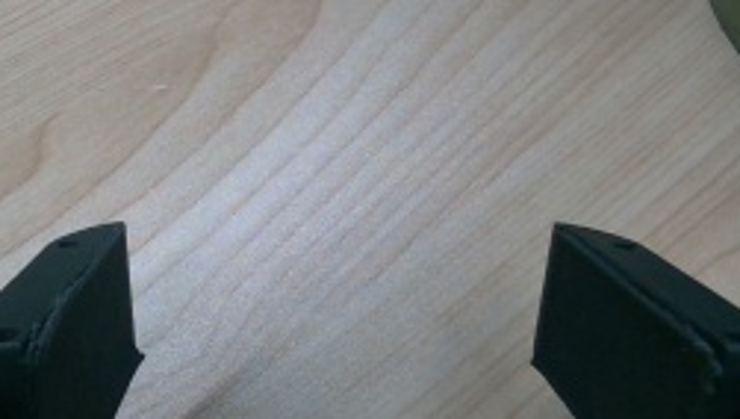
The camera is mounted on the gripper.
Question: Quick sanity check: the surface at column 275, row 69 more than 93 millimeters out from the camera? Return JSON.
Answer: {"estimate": true}

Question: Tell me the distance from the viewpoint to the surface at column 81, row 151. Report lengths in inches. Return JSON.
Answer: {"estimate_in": 5.7}

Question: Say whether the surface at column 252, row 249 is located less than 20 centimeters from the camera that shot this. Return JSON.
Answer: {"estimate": true}

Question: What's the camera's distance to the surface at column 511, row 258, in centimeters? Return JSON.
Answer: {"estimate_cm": 13.4}

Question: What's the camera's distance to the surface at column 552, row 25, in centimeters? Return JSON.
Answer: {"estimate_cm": 17.5}

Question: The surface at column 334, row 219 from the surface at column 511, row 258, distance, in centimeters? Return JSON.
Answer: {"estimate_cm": 3.7}

